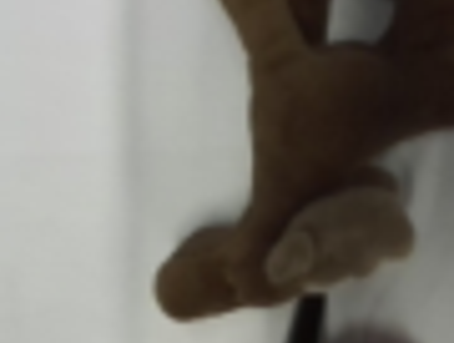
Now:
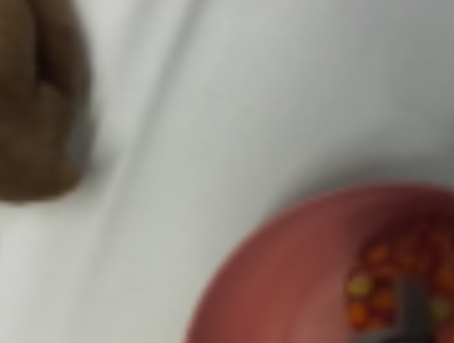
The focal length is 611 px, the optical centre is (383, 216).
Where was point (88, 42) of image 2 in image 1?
out of view
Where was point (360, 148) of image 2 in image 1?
out of view
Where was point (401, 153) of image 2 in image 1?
out of view
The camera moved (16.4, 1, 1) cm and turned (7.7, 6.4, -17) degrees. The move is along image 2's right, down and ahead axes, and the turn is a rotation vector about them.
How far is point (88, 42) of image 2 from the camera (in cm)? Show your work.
In image 1: out of view, so can't triangulate
Estimated depth ≈ 28.6 cm
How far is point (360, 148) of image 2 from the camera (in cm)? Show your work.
In image 1: out of view, so can't triangulate
Estimated depth ≈ 29.6 cm
